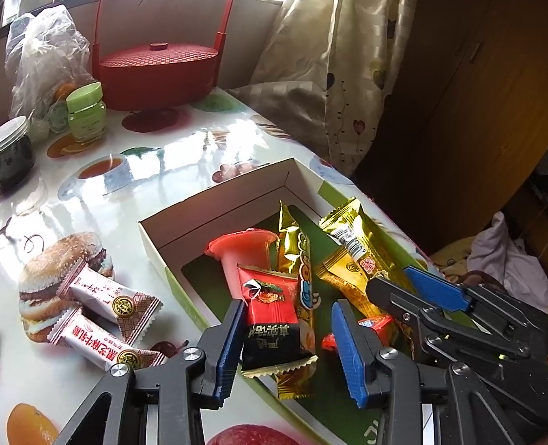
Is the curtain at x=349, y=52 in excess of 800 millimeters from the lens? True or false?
False
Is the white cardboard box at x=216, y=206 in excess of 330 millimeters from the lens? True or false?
False
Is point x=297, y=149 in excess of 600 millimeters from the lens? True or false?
False
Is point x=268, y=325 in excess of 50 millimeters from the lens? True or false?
True
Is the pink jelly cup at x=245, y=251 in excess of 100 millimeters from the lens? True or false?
True
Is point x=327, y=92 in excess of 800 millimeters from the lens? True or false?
False
